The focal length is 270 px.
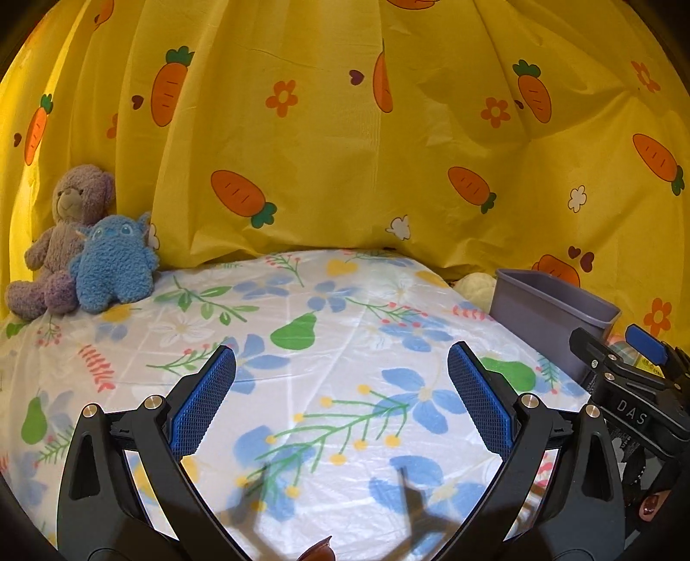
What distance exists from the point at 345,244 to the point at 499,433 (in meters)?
0.531

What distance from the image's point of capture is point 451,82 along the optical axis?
46.0 cm

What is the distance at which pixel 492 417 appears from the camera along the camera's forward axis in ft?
0.217

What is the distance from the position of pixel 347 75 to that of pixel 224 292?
0.444 metres

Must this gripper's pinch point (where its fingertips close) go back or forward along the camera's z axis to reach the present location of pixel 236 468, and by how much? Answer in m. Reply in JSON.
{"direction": "forward", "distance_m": 0.025}

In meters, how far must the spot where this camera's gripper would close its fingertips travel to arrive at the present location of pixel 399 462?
0.138

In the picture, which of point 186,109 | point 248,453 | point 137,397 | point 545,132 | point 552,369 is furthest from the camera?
point 545,132

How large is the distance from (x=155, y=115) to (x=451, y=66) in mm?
659

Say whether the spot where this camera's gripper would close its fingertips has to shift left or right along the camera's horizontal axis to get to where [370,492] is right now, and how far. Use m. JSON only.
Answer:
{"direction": "right", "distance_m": 0.022}

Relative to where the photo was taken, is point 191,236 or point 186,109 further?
point 191,236

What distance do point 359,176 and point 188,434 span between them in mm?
481

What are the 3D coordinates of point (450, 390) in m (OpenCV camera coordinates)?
(0.120, 0.127, 0.251)

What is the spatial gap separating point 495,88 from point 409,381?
2.150 feet

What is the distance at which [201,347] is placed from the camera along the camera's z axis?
29.6 cm

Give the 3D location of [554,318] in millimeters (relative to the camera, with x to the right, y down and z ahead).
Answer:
(299, 61, 275)

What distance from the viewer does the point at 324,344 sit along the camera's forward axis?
324 millimetres

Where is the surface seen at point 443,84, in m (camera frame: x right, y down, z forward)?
(0.244, -0.457, 0.472)

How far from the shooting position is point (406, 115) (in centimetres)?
49.7

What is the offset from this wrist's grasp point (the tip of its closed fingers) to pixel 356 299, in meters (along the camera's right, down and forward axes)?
(0.025, 0.005, 0.302)

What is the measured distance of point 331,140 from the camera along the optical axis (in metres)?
0.445

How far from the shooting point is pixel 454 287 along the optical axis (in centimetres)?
58.9

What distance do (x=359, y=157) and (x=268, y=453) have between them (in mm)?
466

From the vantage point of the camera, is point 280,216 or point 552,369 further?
point 280,216

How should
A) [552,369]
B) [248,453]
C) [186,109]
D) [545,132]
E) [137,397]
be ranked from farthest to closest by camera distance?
[545,132] → [186,109] → [552,369] → [137,397] → [248,453]

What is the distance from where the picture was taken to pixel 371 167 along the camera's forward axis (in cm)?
45.8

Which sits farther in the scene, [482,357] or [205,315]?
[205,315]

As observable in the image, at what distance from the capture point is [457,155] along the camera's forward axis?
0.559 m
